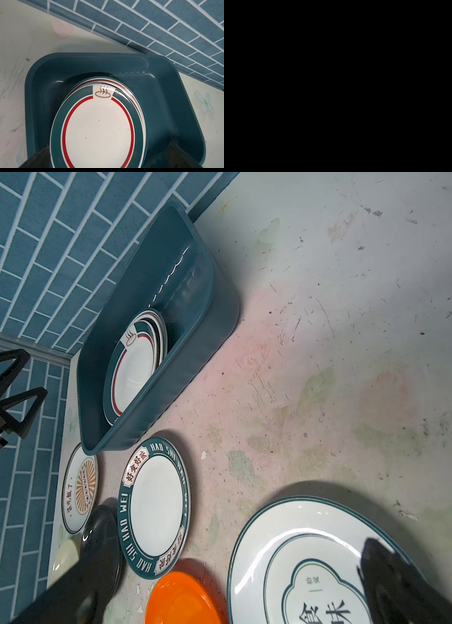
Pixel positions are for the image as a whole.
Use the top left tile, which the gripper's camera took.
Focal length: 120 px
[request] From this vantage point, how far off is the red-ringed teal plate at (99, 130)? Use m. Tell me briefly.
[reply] Close to 0.238 metres.
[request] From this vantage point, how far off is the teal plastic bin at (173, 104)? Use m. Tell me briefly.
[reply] Close to 0.339 metres.
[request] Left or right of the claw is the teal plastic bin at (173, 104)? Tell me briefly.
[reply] Right, judging by the image.
